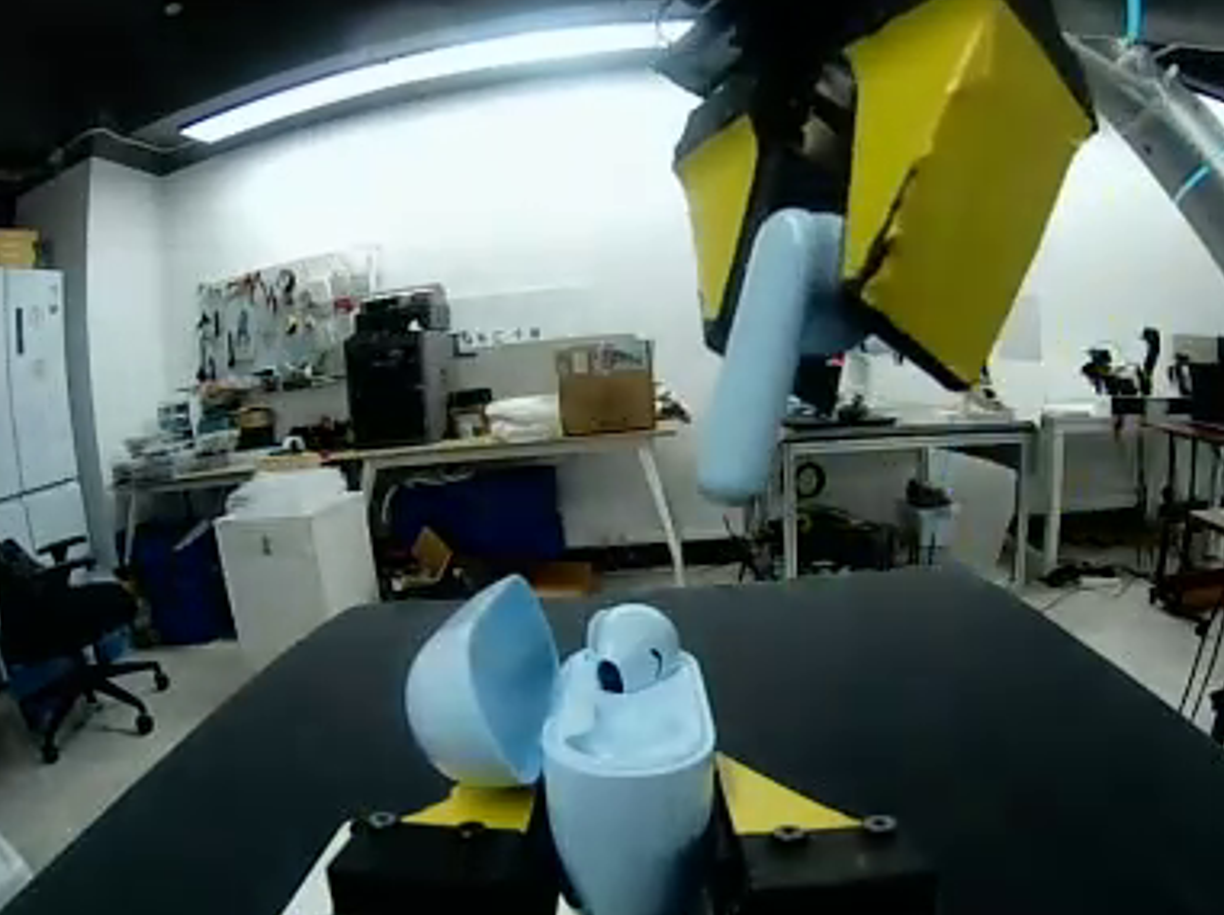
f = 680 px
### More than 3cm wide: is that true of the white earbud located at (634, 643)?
no

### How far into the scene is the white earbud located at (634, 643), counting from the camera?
11cm

